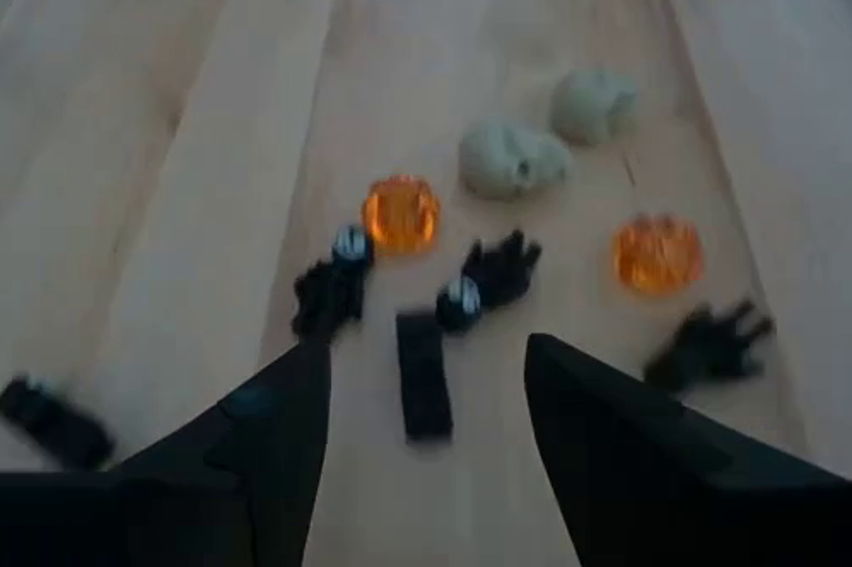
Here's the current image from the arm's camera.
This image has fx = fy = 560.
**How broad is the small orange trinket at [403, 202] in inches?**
0.9 inches.

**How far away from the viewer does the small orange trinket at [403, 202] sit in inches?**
6.5 inches.

